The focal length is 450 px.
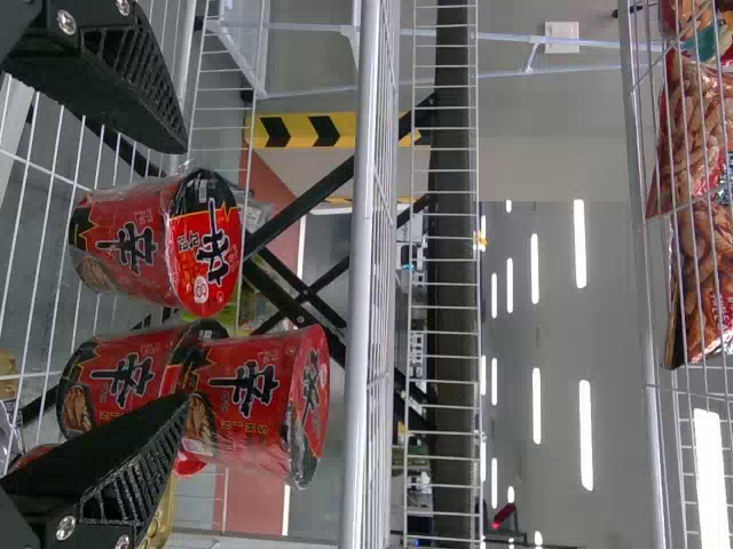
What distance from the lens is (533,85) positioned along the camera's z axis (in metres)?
1.573

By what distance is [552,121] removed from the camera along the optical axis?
5.079 feet

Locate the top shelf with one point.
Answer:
[648,423]
